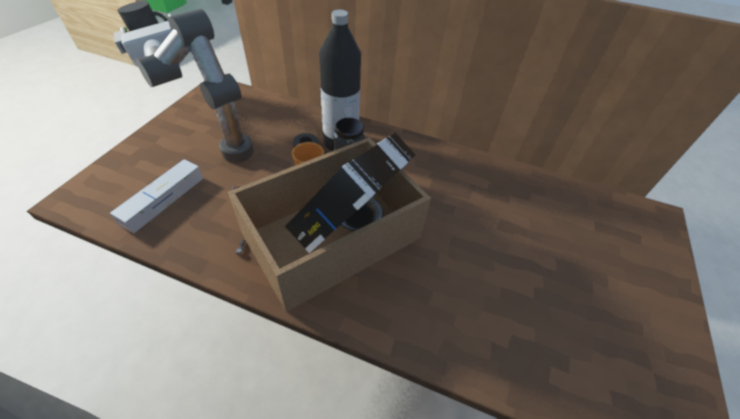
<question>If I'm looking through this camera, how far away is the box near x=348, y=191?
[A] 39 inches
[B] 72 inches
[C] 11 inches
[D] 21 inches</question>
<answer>[D] 21 inches</answer>
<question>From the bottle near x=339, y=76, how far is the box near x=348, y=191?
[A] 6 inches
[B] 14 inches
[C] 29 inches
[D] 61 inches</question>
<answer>[B] 14 inches</answer>
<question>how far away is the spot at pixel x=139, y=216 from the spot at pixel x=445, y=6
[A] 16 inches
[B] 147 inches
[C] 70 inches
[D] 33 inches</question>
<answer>[D] 33 inches</answer>
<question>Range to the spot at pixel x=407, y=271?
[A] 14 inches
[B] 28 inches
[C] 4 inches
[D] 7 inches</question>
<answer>[B] 28 inches</answer>
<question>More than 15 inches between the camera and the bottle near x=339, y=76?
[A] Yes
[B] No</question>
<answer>[A] Yes</answer>
